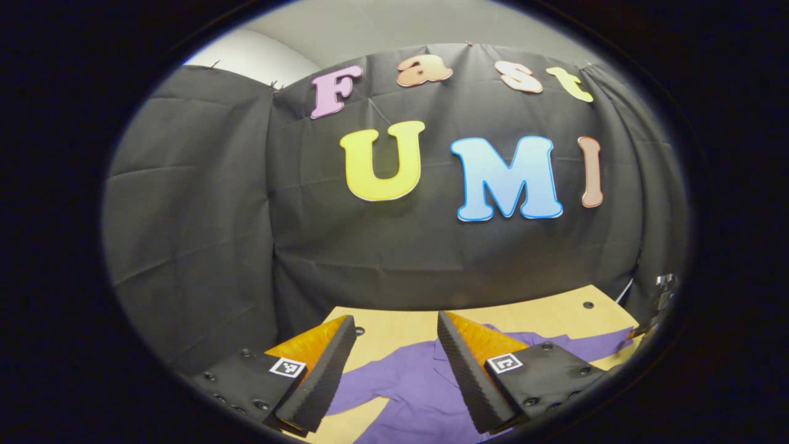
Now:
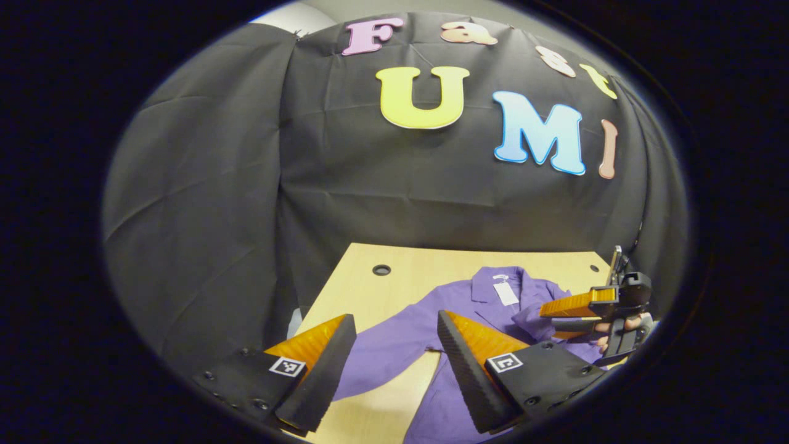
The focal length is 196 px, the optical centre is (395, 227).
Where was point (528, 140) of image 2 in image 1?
[493, 193]
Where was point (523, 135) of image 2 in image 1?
[486, 188]
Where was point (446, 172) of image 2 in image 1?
[412, 239]
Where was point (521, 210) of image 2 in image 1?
[496, 265]
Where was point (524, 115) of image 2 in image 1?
[486, 163]
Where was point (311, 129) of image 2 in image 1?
[293, 203]
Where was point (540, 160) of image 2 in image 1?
[508, 213]
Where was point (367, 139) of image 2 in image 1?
[339, 213]
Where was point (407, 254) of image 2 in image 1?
[384, 316]
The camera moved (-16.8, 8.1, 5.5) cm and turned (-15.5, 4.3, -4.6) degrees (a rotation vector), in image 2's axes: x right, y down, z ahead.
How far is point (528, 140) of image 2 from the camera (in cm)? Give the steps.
Match in image 1: (493, 193)
Lens distortion: too large to triangulate
Estimated depth: about 52.5 cm
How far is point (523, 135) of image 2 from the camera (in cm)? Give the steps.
Match in image 1: (486, 188)
Lens distortion: too large to triangulate
Estimated depth: about 52.9 cm
